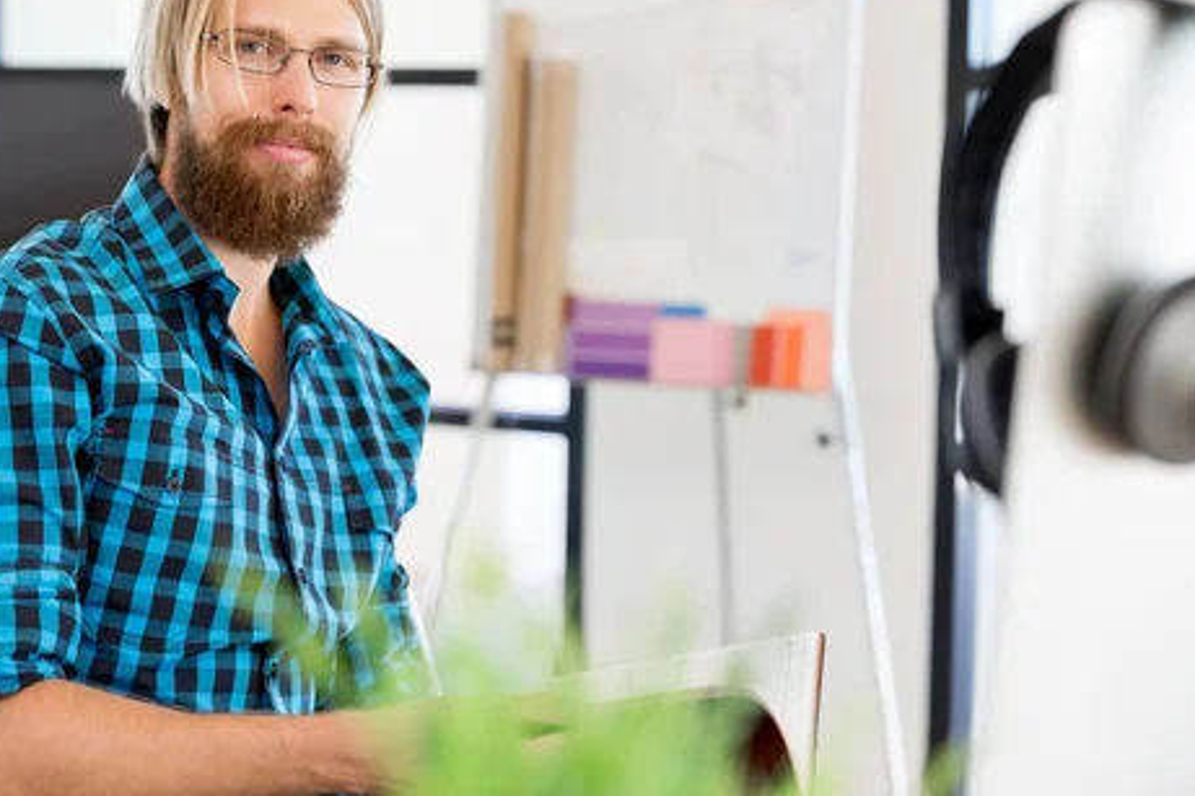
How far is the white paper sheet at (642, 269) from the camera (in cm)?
251.0
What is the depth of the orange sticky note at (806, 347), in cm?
243.4
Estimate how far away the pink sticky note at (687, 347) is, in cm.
249.2
